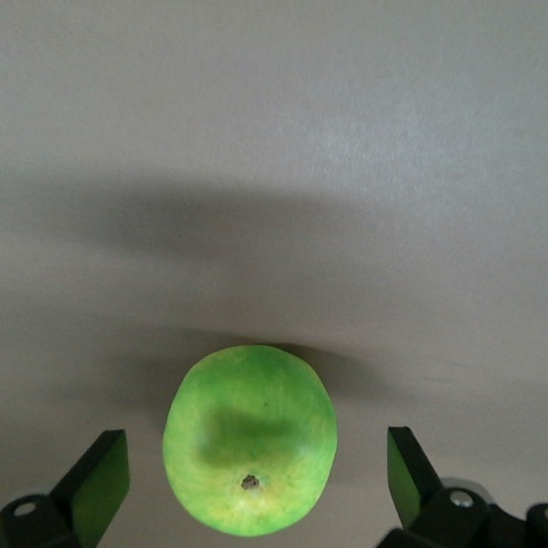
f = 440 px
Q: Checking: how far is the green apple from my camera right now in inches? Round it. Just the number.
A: 7
